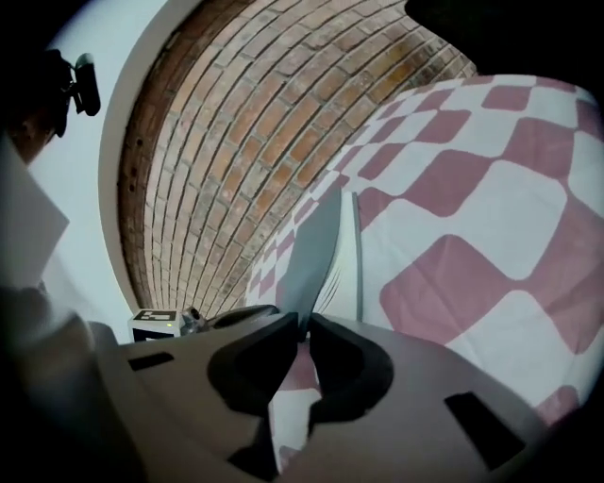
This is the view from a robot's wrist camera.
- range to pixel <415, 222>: 0.114 meters
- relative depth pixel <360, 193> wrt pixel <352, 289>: 0.073 meters
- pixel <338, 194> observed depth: 0.244 meters
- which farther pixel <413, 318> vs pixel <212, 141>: pixel <212, 141>
